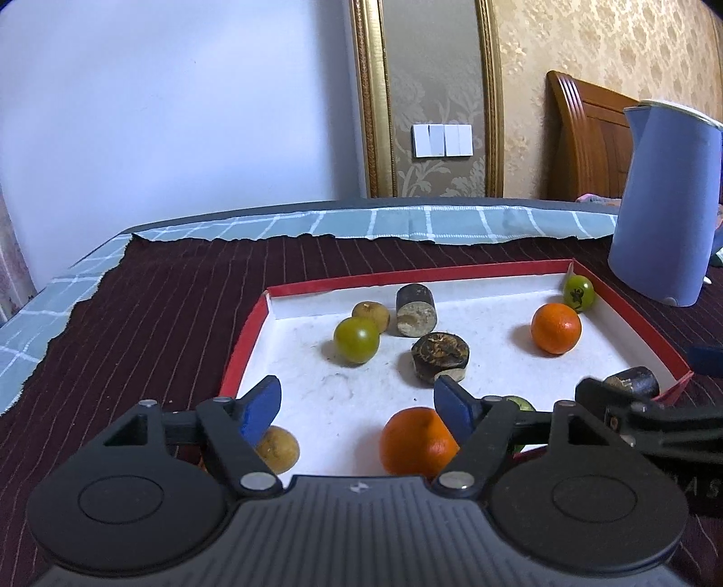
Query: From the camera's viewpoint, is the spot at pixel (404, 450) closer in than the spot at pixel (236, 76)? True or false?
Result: true
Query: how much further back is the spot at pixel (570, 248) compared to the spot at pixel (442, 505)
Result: Roughly 34.2 centimeters farther from the camera.
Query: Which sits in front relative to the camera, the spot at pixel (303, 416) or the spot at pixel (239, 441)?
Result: That would be the spot at pixel (239, 441).
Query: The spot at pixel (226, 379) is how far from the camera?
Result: Close to 19.7 centimeters.
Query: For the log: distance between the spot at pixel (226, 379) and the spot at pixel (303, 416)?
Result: approx 5.5 centimeters
